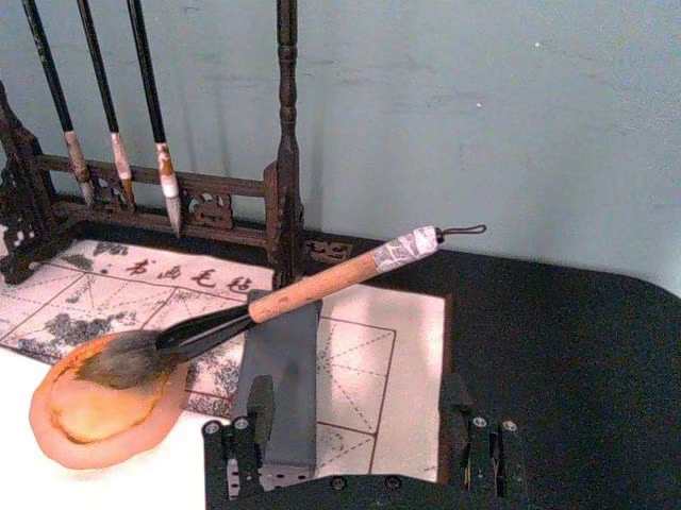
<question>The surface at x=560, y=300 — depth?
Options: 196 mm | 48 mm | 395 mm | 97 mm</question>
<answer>395 mm</answer>
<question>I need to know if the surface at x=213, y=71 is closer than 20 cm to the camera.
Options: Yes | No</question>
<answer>No</answer>
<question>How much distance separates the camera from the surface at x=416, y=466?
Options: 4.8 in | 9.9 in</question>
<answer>9.9 in</answer>
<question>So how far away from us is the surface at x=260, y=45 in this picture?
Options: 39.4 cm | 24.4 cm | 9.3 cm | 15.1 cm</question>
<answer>39.4 cm</answer>
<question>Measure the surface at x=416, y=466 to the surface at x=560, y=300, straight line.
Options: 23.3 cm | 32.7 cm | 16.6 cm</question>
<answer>23.3 cm</answer>
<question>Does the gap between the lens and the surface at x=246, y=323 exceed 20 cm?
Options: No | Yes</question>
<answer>Yes</answer>
